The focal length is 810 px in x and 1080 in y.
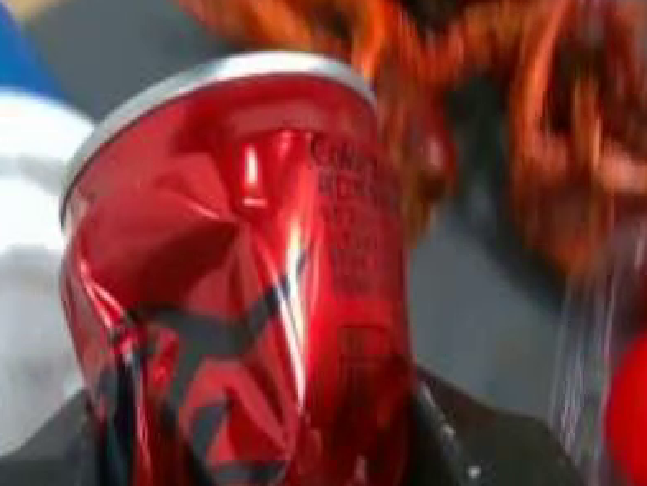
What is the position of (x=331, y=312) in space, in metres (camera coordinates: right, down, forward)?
(0.001, 0.007, 0.111)

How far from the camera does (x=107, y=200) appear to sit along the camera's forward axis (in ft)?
0.367

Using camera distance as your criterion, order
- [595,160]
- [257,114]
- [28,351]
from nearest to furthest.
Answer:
1. [257,114]
2. [28,351]
3. [595,160]

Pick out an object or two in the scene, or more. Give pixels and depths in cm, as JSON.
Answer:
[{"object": "crushed red can", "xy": [244, 318], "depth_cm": 10.8}]

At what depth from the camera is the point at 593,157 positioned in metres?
0.233

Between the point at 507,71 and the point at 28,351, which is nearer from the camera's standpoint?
the point at 28,351

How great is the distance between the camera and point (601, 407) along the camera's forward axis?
204 millimetres

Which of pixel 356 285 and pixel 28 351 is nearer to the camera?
pixel 356 285

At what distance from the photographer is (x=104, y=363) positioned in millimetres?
111

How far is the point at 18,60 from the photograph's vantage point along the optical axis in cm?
20.9

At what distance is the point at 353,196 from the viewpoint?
0.117m

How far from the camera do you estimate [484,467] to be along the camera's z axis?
0.333ft

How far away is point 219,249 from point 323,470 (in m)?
0.026

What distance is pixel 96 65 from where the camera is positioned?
0.281 metres

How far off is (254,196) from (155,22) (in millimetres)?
193

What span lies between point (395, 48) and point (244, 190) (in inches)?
6.34

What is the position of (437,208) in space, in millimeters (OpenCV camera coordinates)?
(34, -7, 256)

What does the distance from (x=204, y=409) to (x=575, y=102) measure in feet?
0.562
